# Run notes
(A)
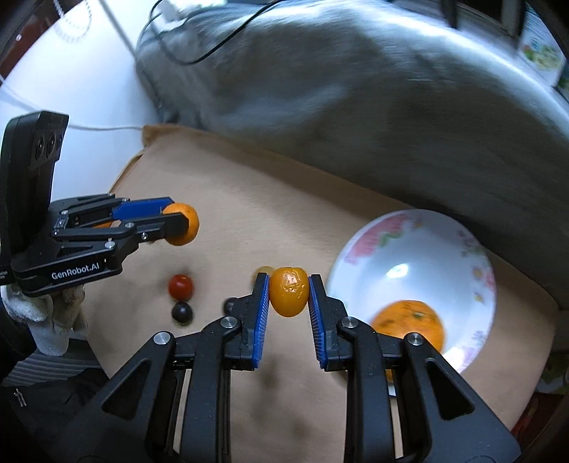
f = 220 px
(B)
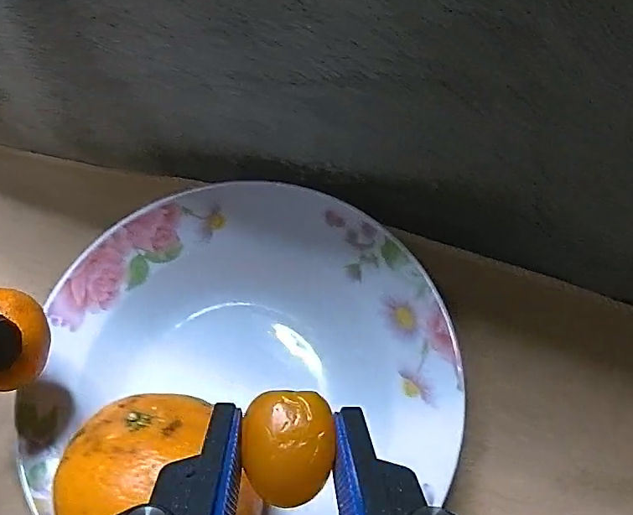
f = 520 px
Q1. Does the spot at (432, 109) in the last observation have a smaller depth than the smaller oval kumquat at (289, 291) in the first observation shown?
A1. no

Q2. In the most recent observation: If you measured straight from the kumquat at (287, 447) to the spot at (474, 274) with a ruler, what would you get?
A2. 4.2 inches

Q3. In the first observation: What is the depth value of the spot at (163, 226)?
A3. 6.3 inches

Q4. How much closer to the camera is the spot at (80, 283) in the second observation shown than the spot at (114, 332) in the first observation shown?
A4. 4.5 inches

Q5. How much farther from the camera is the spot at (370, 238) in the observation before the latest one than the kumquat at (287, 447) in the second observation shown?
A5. 3.6 inches

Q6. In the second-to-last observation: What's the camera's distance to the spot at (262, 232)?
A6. 10.3 inches

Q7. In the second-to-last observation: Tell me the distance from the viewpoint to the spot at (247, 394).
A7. 8.3 inches

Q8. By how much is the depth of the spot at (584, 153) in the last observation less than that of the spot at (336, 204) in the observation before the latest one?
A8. 3.4 inches

